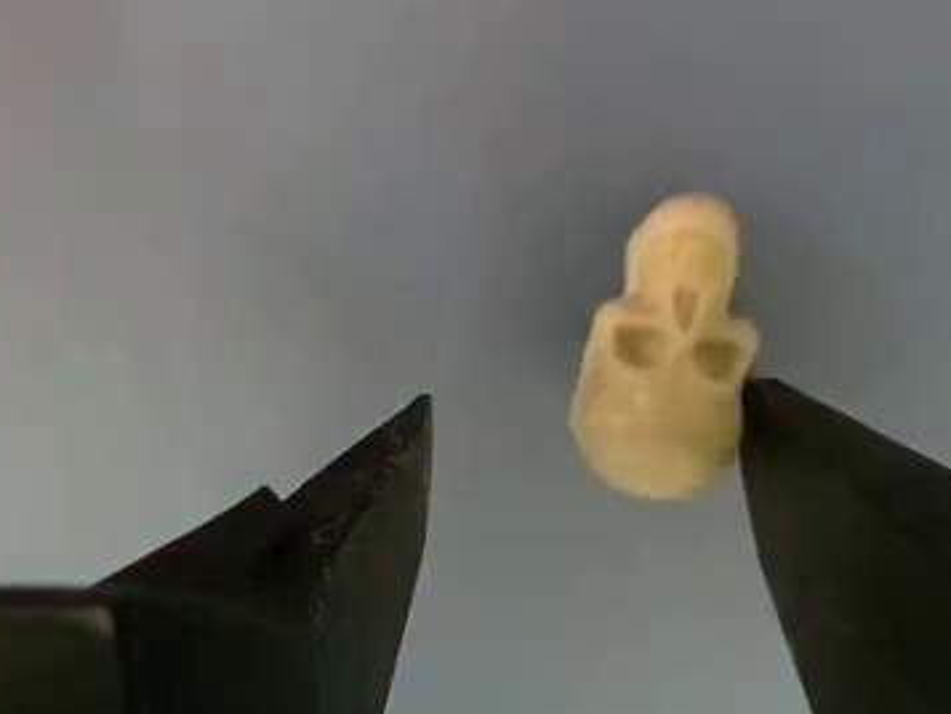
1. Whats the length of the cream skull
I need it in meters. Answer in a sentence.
I'd put the cream skull at 0.036 m.
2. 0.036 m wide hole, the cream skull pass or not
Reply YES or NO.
YES.
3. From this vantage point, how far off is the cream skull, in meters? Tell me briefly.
0.100 m from the camera.
